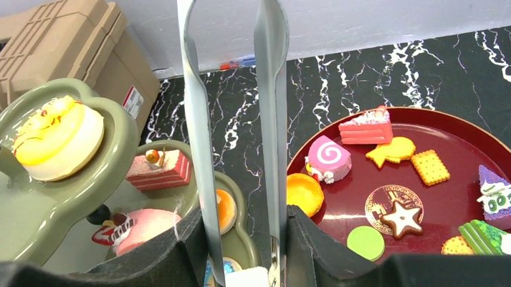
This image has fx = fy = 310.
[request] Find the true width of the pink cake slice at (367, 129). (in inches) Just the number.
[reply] 1.7
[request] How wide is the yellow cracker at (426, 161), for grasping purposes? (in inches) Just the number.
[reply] 1.4
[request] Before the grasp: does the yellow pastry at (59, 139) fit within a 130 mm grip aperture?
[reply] yes
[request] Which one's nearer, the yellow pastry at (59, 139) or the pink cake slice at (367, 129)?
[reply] yellow pastry
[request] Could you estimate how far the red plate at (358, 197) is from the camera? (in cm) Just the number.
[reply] 42.0
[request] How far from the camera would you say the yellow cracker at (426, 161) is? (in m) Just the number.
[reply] 0.408
